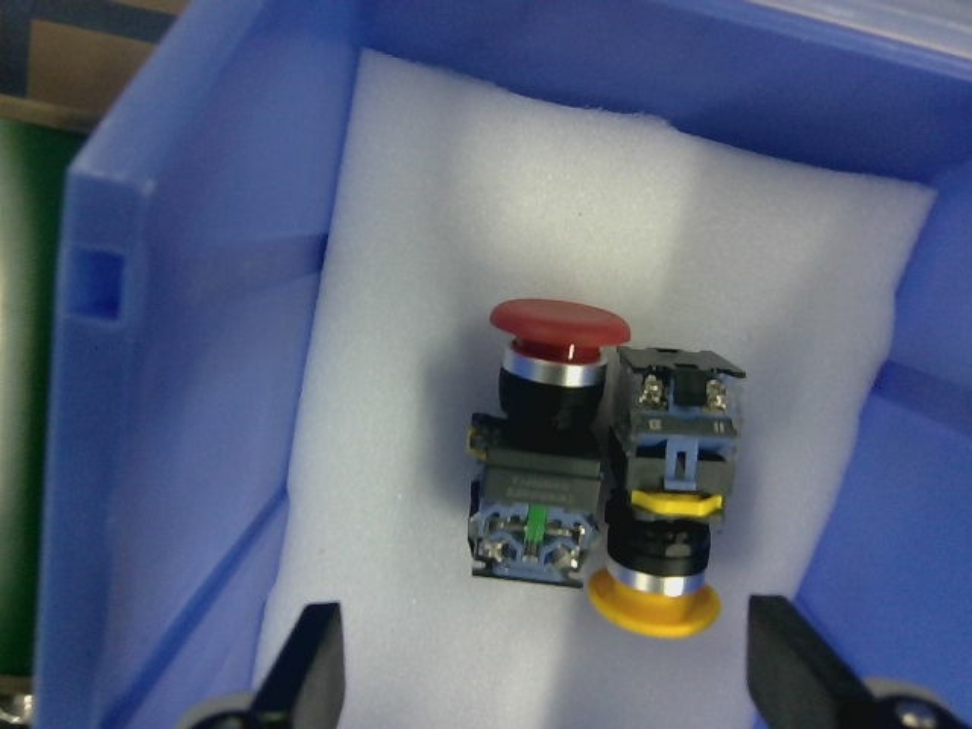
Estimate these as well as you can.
the blue bin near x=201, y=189 offset left or right of the fingertips (mm; count right as positive): -60
the blue bin vertical misalignment, end effector frame (mm; count down as positive): -91
lens-to-blue bin distance (mm): 119
